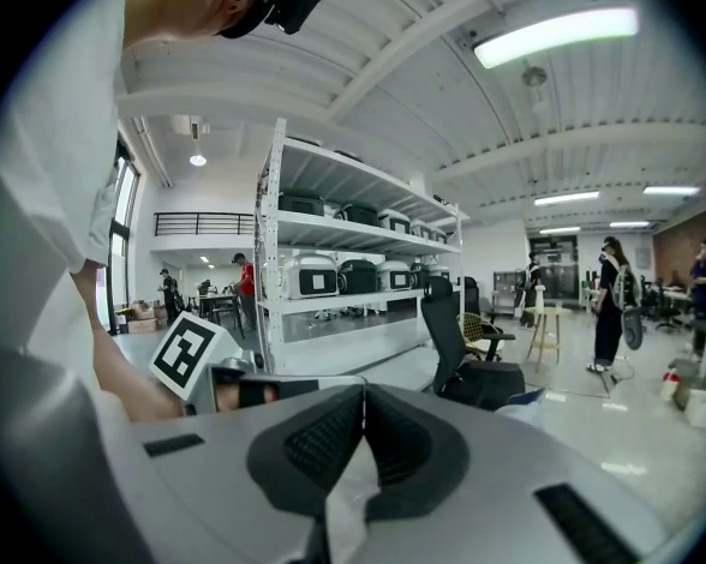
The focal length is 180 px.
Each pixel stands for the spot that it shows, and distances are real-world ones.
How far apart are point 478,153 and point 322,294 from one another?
2872 millimetres

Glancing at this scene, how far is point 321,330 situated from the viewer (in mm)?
3383

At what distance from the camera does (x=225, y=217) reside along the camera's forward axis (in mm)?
5496

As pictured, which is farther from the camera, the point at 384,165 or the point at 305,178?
the point at 384,165

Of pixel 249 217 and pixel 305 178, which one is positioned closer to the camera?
pixel 305 178

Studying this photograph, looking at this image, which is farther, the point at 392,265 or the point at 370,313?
the point at 370,313

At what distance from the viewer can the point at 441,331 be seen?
99.3 cm

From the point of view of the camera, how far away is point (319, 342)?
1364 mm

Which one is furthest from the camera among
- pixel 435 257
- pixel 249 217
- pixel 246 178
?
pixel 249 217

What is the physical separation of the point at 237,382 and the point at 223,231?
722.4 cm

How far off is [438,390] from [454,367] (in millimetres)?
179

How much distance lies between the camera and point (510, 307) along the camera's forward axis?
3795 millimetres

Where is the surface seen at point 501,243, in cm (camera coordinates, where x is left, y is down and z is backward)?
(-391.7, -110.1, -392.2)

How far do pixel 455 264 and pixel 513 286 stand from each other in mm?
1714

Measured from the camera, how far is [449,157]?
2197 millimetres

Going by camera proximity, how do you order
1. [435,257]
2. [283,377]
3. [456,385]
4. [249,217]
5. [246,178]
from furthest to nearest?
[249,217], [246,178], [435,257], [456,385], [283,377]

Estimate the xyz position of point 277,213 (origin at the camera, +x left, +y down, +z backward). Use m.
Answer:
(0.351, -0.323, -0.800)

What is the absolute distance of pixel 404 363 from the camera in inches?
71.67

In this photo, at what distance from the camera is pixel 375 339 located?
55.58 inches

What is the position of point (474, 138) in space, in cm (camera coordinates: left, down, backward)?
(-150.3, -186.6, -169.4)

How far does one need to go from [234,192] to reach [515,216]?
8.315m

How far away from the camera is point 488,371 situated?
2.166ft

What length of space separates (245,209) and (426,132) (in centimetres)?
580.1
